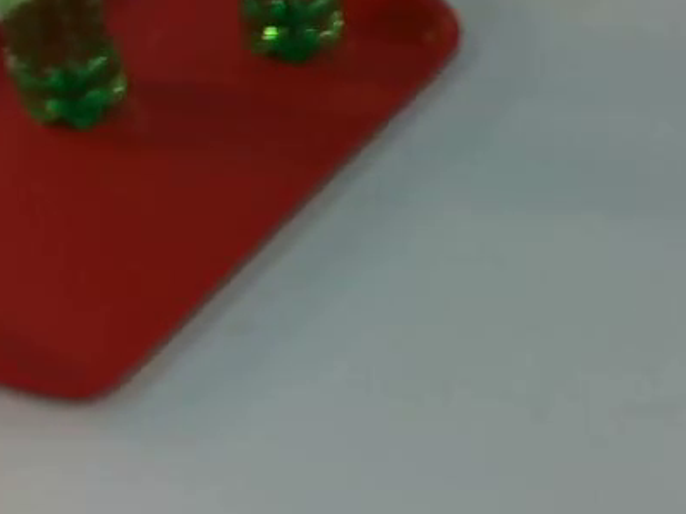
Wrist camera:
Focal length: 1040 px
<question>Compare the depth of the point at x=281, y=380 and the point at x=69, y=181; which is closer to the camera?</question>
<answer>The point at x=281, y=380 is closer.</answer>
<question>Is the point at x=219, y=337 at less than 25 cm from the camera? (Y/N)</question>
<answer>N</answer>
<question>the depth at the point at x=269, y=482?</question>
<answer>About 45.1 cm from the camera.</answer>
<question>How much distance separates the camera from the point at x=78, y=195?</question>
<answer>57.8 cm or so.</answer>
